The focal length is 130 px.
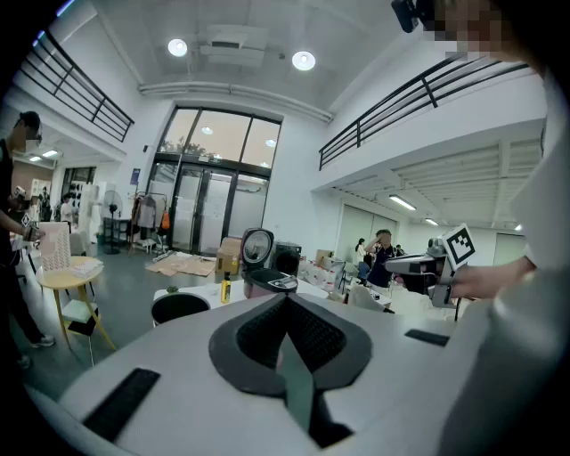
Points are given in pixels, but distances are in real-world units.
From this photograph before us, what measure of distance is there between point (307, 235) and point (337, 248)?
4.084ft

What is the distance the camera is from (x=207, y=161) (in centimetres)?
304.8

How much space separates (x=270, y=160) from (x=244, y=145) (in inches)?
33.39

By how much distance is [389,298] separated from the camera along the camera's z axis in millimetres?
1477

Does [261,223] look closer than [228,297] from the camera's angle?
No

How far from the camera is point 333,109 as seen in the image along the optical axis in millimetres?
3047

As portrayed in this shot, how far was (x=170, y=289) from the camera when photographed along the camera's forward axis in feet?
1.80

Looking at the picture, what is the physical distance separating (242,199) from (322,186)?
2.10 meters

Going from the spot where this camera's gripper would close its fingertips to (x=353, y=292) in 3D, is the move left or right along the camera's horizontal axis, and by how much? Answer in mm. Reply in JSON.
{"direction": "right", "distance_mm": 625}

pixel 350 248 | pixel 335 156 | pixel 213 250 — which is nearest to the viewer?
pixel 335 156

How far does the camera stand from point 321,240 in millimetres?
3859

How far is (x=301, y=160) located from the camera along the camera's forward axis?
3544mm

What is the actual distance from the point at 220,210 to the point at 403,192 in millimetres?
4542

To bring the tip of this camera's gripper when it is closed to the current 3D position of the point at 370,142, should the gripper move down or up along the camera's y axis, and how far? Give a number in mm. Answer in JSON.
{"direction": "up", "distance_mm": 1381}

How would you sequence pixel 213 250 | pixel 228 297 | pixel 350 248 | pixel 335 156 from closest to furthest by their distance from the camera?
pixel 228 297, pixel 335 156, pixel 213 250, pixel 350 248

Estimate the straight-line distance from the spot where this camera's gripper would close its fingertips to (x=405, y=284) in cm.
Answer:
31.9

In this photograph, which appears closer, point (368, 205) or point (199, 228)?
point (199, 228)

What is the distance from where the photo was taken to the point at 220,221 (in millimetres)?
3309

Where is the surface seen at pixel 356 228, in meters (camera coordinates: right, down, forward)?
(2.493, 0.050, 4.375)

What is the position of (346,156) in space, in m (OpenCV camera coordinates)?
(1.172, -1.371, 2.296)

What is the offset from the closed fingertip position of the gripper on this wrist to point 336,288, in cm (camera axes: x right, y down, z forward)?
(138.8, 163.0, 326.7)

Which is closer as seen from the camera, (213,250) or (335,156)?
(335,156)

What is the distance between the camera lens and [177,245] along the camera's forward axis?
3.01 metres

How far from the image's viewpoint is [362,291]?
3.643ft

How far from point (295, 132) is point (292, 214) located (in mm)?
2434

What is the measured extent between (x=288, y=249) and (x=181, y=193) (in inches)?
122.16

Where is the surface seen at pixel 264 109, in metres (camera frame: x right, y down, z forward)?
(-0.601, -3.339, 3.050)
